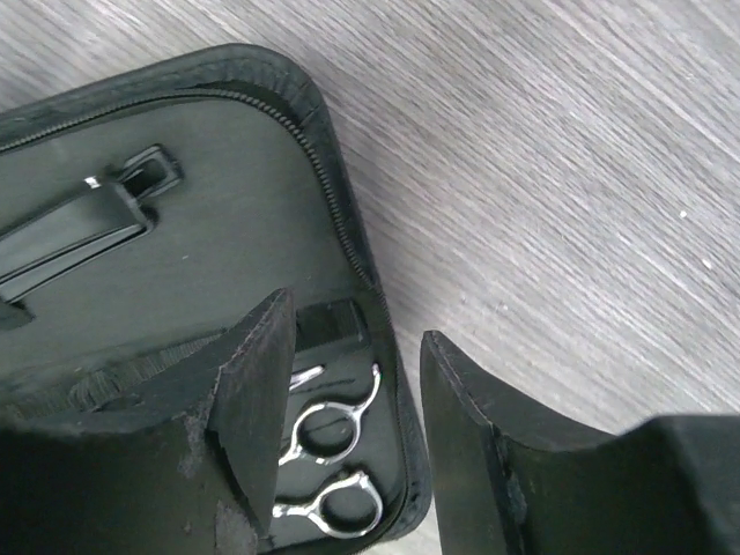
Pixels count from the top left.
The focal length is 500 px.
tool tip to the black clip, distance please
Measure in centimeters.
8.4
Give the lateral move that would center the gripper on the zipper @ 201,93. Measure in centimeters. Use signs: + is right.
-4.6
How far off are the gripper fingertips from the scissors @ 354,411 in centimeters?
5.9
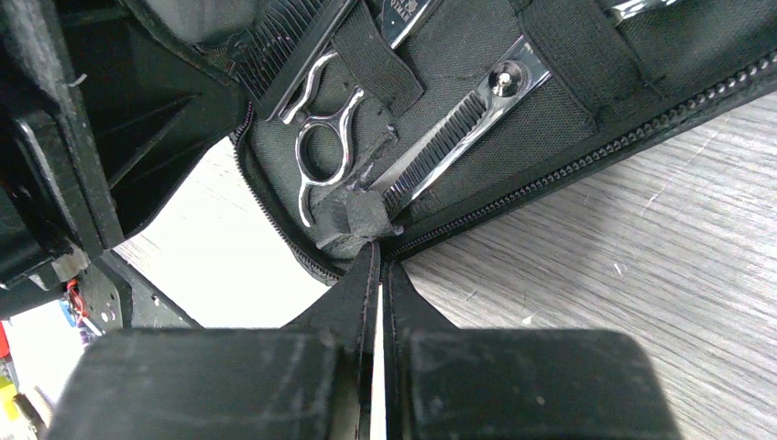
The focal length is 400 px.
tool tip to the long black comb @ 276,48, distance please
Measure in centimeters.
8.7
